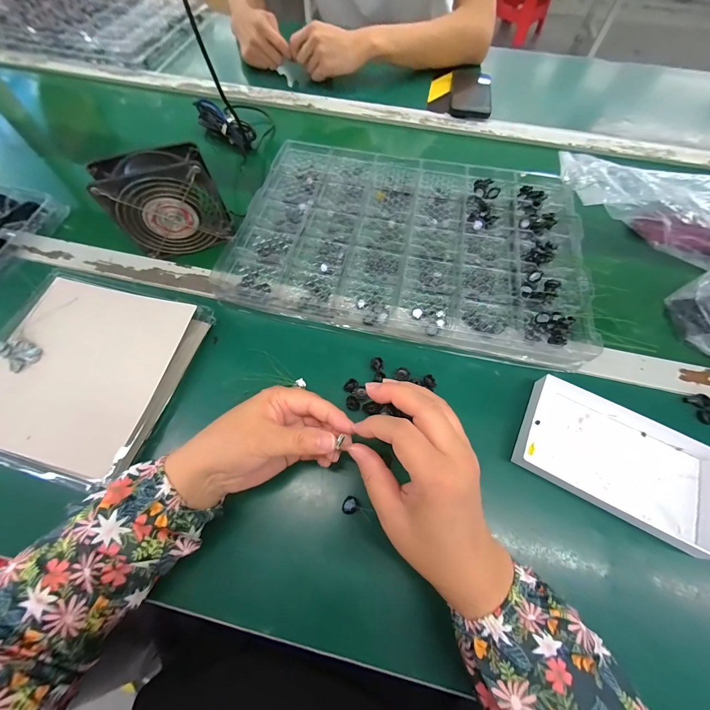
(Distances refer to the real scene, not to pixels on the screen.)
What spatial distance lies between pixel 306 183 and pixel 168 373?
0.35 meters

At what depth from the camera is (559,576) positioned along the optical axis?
0.28m

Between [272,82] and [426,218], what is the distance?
54.8 centimetres

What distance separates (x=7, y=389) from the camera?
31.8 cm

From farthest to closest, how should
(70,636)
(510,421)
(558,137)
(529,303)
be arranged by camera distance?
(558,137), (529,303), (510,421), (70,636)

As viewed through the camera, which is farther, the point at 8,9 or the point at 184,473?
the point at 8,9

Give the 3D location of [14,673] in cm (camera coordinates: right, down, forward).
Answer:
(-20.6, 19.2, 18.5)

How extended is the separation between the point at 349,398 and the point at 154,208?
32.5 centimetres

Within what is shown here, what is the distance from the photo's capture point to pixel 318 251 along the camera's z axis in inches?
16.08

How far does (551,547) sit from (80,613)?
374 millimetres

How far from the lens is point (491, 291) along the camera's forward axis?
384 millimetres

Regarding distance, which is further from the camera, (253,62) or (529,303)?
(253,62)

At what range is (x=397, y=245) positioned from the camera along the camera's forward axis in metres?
0.41

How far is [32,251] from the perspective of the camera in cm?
42.7

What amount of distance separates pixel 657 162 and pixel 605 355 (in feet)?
1.40

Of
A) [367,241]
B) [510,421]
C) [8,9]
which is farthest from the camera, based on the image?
[8,9]

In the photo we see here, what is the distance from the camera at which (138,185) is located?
0.34 meters

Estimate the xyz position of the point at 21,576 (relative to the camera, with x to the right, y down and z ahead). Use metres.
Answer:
(-0.227, 0.151, 0.209)

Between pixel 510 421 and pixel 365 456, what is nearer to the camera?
pixel 365 456

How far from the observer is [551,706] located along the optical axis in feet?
0.59

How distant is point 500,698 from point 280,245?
0.46 m

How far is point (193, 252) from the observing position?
43.9cm

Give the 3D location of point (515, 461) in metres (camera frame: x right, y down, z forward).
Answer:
(0.161, 0.107, 0.310)
